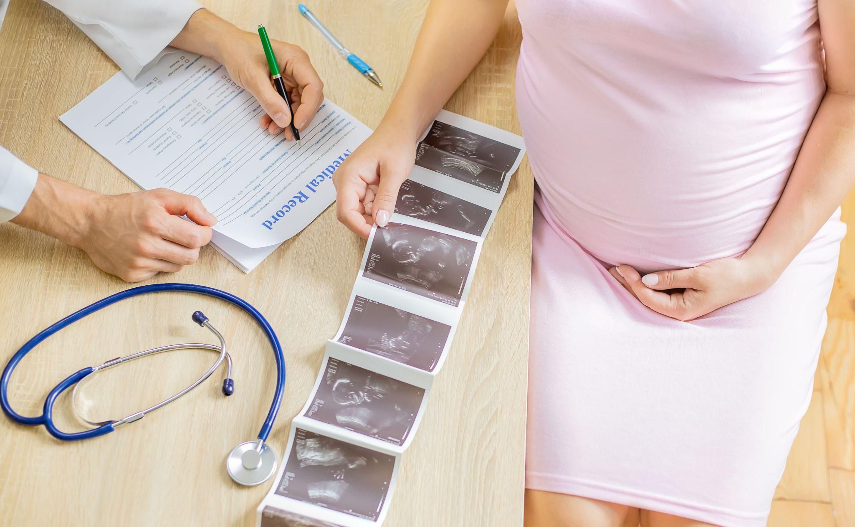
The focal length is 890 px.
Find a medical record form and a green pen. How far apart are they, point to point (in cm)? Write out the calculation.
Medical record form: at (219, 151), depth ≈ 99.8 cm
Green pen: at (277, 78), depth ≈ 101.3 cm
Offset in the image plane ≈ 10.6 cm
Depth offset = 101.3 - 99.8 = 1.5 cm
Total distance = √(offset in the image plane² + depth offset²) = √(10.6² + 1.5²) = 10.7 cm
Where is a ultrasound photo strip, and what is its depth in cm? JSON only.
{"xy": [366, 402], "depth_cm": 86.1}
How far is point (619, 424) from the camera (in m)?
0.930
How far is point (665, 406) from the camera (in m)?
0.939
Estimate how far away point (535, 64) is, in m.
0.979
